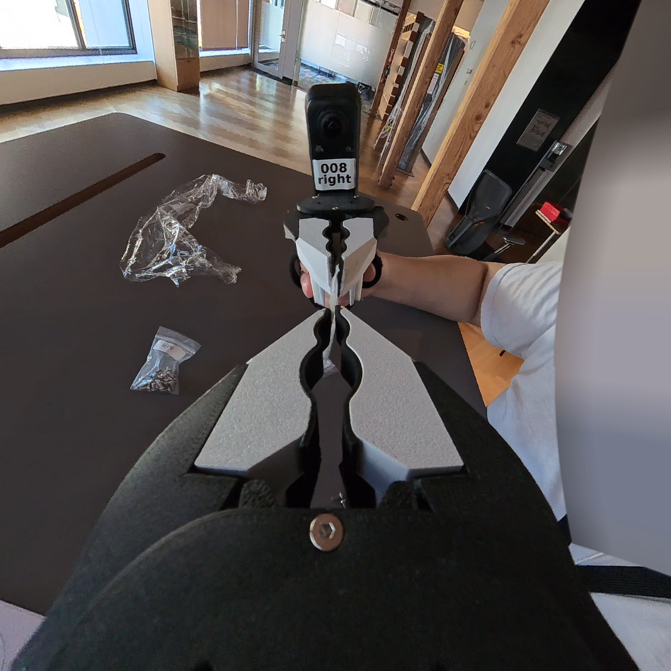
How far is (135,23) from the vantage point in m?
4.30

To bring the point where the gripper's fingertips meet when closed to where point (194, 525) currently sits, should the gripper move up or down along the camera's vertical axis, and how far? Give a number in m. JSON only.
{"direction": "down", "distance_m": 0.049}

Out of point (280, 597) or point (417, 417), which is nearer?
point (280, 597)

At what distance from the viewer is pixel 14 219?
1.110 feet

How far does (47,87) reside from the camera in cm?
308.5

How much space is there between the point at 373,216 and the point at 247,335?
0.605 ft

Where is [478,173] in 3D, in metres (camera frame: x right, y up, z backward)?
(2.274, 2.579, -4.473)

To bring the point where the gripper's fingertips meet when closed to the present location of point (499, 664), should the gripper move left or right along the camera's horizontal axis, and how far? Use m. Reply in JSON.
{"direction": "right", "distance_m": 0.022}

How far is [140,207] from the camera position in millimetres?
423

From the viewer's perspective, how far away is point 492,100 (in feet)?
6.51

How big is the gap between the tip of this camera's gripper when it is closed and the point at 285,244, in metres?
0.35

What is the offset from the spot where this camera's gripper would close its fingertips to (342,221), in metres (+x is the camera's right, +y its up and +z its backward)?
(0.007, 0.087, -0.098)

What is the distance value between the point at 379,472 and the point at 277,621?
34 millimetres

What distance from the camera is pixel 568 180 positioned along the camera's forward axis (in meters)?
4.39

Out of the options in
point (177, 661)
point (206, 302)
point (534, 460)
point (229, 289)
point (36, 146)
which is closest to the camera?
point (177, 661)

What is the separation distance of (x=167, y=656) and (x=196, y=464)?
0.03m

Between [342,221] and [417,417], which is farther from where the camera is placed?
[342,221]

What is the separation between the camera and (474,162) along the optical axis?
4.66 m

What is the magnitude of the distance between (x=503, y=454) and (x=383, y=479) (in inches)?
1.15

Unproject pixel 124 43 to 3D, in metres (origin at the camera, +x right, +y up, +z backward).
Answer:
(-3.224, 4.464, -4.304)

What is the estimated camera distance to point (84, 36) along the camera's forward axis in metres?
3.67

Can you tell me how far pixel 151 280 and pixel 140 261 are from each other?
0.03 m

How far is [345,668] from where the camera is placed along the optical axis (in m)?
0.04

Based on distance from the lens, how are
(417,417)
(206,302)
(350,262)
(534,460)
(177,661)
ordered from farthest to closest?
(206,302)
(534,460)
(350,262)
(417,417)
(177,661)

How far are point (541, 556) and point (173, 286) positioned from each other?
0.38 meters

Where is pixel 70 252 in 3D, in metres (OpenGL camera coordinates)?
(-0.309, 0.097, -0.329)
